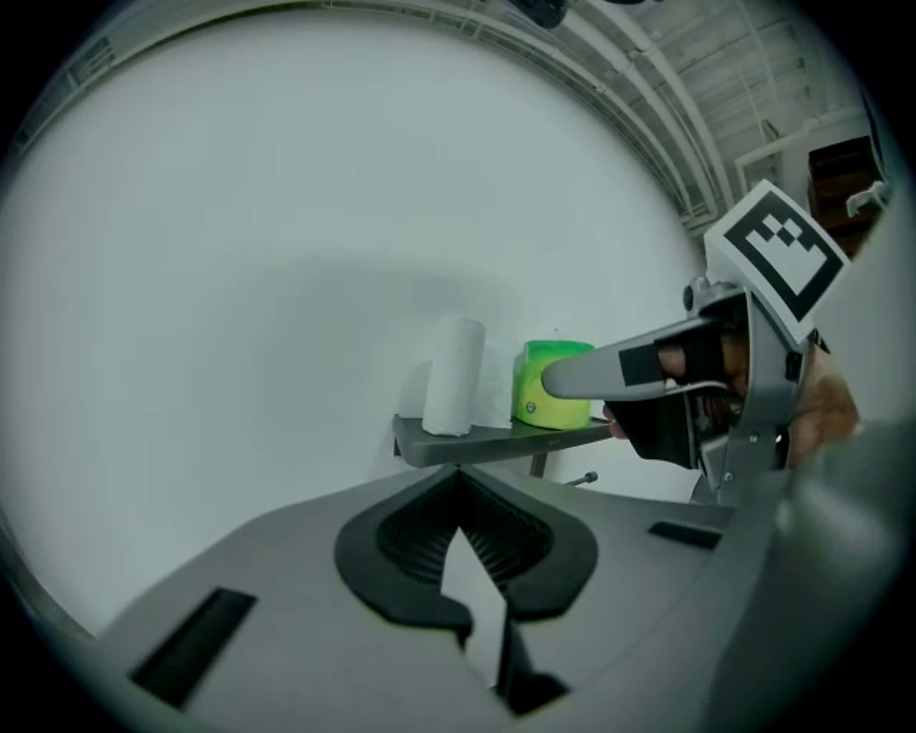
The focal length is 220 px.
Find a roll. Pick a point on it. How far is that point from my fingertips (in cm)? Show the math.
Where the fingertips would meet: at (472, 463), depth ≈ 11.0 cm
Roll: at (460, 340), depth ≈ 18.7 cm
Forward = object depth - fingertip depth = 18.7 - 11.0 = 7.7 cm
Right of the fingertips ≈ -0.6 cm
Down from the fingertips ≈ -7.5 cm
Straight-line distance = √(forward² + right² + down²) = √(7.7² + (-0.6)² + (-7.5)²) = 10.8 cm
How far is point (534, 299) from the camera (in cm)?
30.8
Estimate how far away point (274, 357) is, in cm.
18.4
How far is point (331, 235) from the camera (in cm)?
20.4
